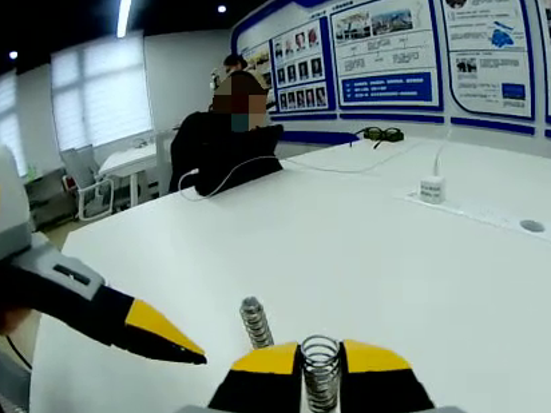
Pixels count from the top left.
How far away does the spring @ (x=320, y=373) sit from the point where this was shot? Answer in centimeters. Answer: 9.9
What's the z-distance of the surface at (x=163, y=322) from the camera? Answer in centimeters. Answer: 13.3
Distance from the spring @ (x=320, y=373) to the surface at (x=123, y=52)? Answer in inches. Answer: 197.6
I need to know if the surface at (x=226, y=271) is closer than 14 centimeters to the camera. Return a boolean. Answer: False
